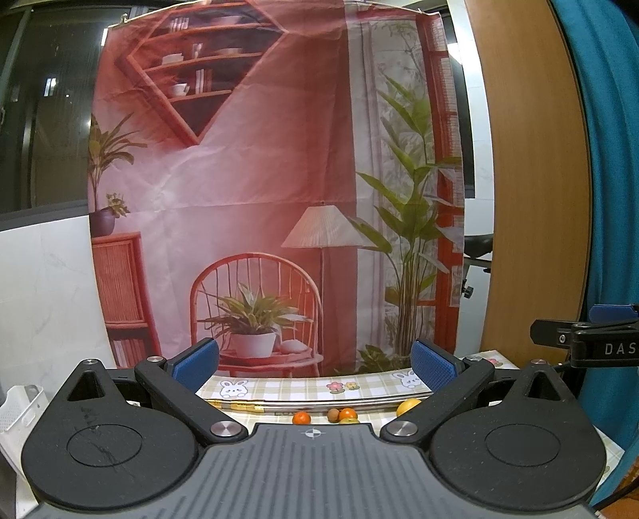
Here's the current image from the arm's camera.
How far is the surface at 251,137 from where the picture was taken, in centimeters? 79.3 cm
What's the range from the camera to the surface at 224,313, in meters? 0.886 m
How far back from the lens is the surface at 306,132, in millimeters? 808 mm
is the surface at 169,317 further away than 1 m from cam No
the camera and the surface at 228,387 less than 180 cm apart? Yes
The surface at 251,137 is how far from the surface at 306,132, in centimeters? 16.4 cm
